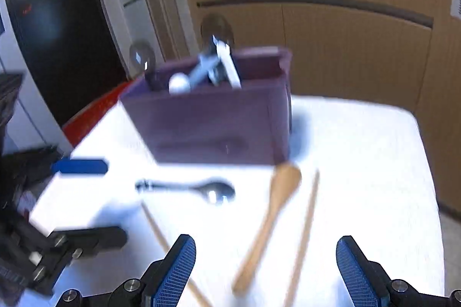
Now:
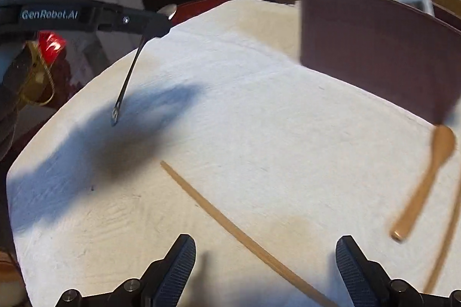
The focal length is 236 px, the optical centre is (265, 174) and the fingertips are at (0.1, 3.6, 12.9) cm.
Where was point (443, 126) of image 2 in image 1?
[286, 163]
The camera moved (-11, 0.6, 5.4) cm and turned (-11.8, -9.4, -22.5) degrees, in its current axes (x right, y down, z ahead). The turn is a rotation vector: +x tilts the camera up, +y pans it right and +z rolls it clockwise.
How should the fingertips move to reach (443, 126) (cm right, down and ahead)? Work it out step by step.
In image 1: (286, 163)
Lens distortion: too large to triangulate
Estimated depth ~ 18.6 cm
Right of the camera ~ 18.3 cm
Down from the camera ~ -5.0 cm
Offset = (right, down, depth) - fingertips = (18.3, -5.0, 18.6) - (0.1, 3.6, 12.9) = (18.2, -8.6, 5.7) cm
Is that point where the fingertips would close? no
